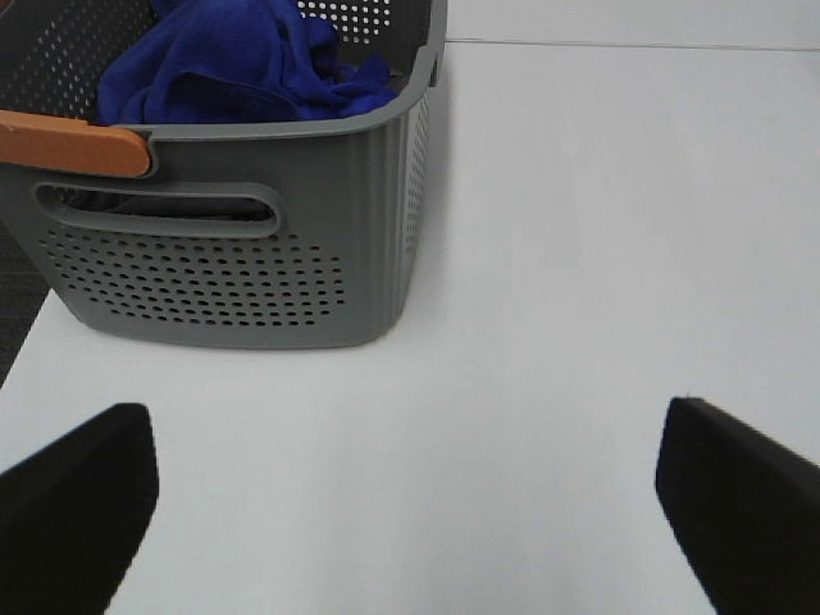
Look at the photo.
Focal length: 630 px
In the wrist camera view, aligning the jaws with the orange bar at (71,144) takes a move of 6 in left and 1 in up.
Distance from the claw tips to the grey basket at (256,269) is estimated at 10 in.
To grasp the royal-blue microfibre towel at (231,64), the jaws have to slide left.
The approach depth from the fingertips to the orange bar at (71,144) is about 7 in.
